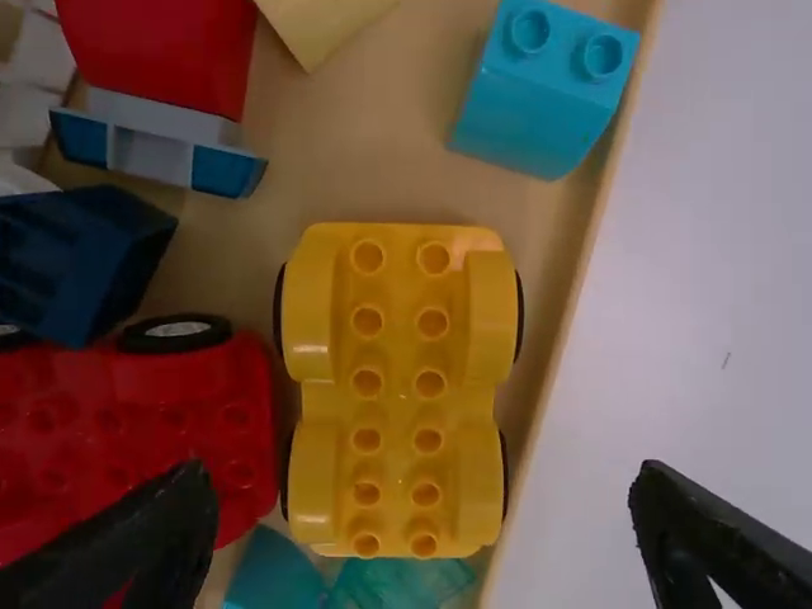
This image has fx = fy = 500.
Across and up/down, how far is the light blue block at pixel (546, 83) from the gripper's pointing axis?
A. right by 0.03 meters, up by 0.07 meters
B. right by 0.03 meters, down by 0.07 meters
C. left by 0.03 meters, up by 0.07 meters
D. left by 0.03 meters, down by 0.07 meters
A. right by 0.03 meters, up by 0.07 meters
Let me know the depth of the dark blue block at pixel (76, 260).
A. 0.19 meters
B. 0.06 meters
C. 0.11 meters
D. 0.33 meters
C. 0.11 meters
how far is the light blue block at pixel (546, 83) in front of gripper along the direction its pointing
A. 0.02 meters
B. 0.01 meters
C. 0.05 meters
C. 0.05 meters
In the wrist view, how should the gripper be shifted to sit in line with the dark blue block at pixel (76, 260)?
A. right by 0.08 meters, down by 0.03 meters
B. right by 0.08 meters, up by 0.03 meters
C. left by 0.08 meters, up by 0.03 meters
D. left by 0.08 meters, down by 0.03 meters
C. left by 0.08 meters, up by 0.03 meters
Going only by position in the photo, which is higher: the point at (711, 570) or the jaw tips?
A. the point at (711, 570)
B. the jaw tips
B. the jaw tips
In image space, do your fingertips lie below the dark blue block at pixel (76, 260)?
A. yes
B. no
A. yes
